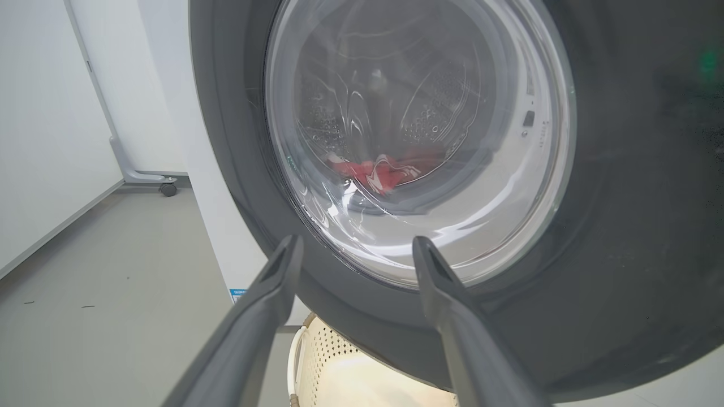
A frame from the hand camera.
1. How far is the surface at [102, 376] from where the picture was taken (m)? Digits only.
0.485
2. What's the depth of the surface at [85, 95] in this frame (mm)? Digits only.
850
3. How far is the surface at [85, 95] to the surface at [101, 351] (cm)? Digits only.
83.4
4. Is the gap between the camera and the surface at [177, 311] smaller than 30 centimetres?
no
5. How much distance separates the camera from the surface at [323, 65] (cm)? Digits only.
35.1
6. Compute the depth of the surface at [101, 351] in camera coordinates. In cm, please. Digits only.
52.4
